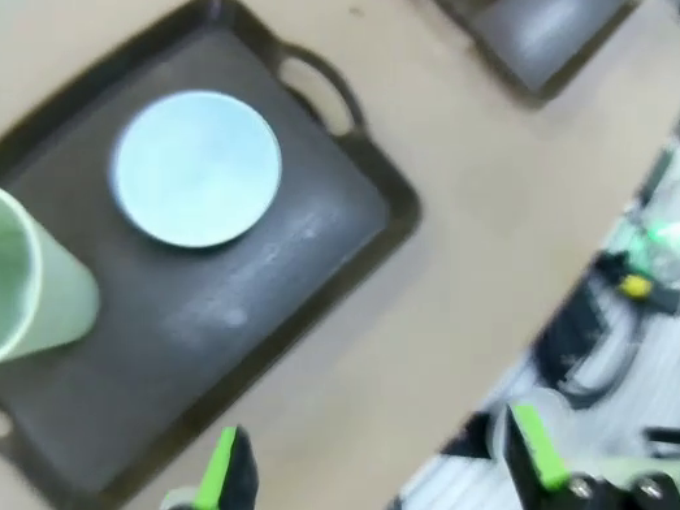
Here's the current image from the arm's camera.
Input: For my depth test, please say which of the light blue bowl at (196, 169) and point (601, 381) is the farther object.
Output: point (601, 381)
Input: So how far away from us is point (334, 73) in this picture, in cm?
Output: 37.1cm
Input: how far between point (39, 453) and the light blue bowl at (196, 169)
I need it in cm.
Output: 25.1cm
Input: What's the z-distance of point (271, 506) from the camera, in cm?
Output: 33.9cm
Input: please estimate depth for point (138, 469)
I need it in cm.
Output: 30.4cm
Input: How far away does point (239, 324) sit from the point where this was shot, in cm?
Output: 35.3cm
